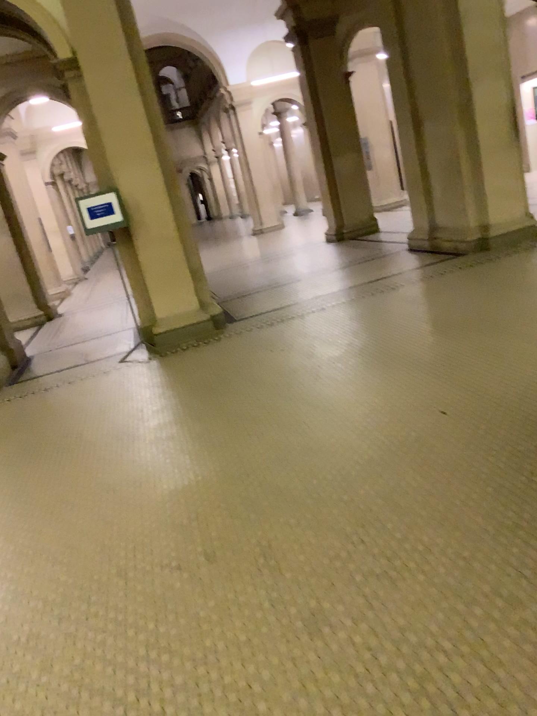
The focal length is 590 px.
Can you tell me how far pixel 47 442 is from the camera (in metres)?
4.52

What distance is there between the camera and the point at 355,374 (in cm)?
434

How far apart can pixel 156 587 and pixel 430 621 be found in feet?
3.66

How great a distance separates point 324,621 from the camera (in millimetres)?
2031

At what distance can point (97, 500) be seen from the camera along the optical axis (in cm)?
336

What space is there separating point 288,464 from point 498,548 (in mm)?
1293

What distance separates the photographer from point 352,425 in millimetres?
3527

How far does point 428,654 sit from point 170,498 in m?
1.71

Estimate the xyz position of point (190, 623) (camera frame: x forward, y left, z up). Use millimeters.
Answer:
(2182, 283, -1006)

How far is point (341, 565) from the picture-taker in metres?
2.29

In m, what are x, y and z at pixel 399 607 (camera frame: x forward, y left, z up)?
(2.01, -0.45, -0.87)

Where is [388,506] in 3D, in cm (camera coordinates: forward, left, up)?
(260, -53, -68)

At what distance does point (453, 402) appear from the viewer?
3.49 meters

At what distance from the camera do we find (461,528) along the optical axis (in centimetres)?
233

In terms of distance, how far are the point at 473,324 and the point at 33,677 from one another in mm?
3884

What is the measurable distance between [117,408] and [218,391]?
2.91 feet

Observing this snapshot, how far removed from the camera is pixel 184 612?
225 cm

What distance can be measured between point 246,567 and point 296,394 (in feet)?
6.34

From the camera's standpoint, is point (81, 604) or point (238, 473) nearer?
point (81, 604)
